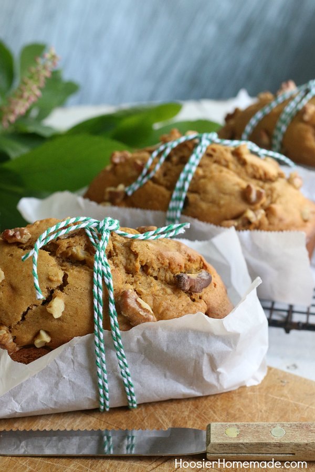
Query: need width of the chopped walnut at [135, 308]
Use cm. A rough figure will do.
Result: 1 cm.
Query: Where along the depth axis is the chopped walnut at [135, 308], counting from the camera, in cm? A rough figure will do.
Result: 35 cm.
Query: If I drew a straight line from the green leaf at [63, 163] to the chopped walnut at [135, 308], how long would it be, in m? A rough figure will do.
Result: 0.19 m.
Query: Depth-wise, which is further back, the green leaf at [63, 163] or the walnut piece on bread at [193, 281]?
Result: The green leaf.
